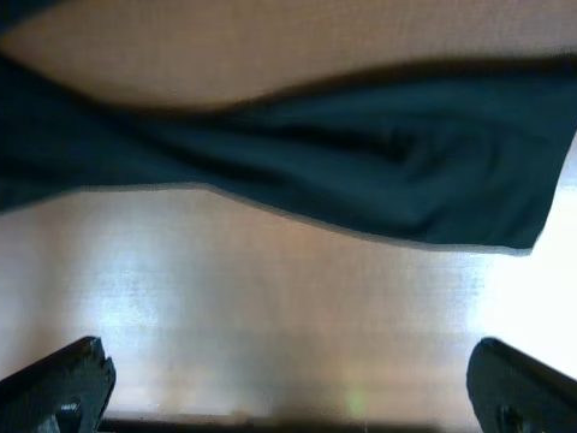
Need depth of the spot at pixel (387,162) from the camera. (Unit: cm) 26.9 centimeters
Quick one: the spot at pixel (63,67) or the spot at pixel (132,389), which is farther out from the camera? the spot at pixel (132,389)
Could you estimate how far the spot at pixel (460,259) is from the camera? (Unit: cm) 29.5 centimeters
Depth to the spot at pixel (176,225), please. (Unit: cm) 33.2 centimeters
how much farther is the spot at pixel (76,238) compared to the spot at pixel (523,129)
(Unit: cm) 11.7 centimeters
